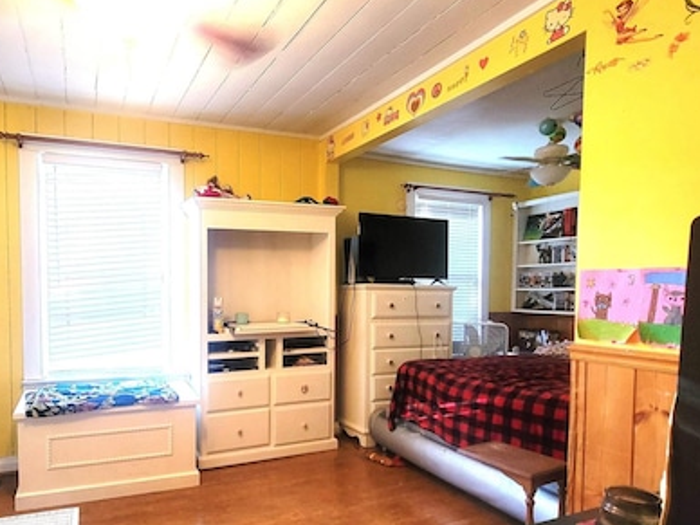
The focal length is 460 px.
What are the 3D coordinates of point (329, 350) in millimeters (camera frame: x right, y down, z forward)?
(-186, 679, 3460)

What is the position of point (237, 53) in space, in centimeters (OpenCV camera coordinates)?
(-61, -106, 246)

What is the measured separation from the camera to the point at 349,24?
2.31 metres

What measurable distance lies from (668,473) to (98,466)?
2.62 meters

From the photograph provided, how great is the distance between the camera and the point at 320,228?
3.48m

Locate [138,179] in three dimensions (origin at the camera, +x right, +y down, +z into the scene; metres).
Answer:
(-1.54, -0.59, 3.18)

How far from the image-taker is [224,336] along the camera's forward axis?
120 inches

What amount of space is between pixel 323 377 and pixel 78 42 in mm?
2544

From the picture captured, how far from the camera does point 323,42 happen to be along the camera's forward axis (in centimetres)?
245

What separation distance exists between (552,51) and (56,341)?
3179 mm

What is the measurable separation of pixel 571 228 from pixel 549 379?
2.25 metres

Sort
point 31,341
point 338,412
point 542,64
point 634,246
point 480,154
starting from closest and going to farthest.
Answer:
1. point 634,246
2. point 542,64
3. point 31,341
4. point 338,412
5. point 480,154

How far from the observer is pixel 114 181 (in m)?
3.09

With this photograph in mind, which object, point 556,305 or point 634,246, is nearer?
point 634,246

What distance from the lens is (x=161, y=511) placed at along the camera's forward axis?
7.42 feet

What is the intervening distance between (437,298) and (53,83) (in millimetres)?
3021

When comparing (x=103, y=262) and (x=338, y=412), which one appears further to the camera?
(x=338, y=412)

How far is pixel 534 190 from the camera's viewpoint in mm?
5259

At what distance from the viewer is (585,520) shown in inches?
48.0

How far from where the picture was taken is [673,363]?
158 cm

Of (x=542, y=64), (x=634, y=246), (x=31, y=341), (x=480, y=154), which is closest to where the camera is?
(x=634, y=246)

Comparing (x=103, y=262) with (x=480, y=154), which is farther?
(x=480, y=154)

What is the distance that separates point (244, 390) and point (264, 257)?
1.10 metres
